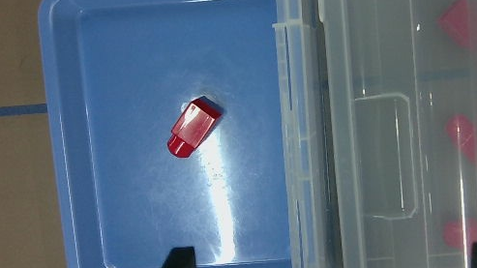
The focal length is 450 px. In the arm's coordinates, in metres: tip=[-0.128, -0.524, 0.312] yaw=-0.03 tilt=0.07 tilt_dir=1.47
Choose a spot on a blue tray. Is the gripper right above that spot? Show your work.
Blue tray: pixel (134, 46)
Where the gripper would land: (314, 168)
Gap right in the picture ≈ -0.178 m
Gap up in the picture ≈ 0.098 m
Picture right, in the arm's axes = (cos(yaw), sin(yaw)) = (cos(-0.03), sin(-0.03)) = (1.000, -0.030)
Picture up, in the arm's axes = (-sin(yaw), cos(yaw)) = (0.030, 1.000)
Move = gap right · picture right + gap up · picture up = -0.178 · (1.000, -0.030) + 0.098 · (0.030, 1.000) = (-0.175, 0.103) m
Goal = tip + move = (-0.128, -0.524) + (-0.175, 0.103) = (-0.303, -0.421) m
Length of the move = √((-0.175)² + 0.103²) = 0.203 m
Lined up (within 0.02 m)? 0.203 ≥ 0.02, so no
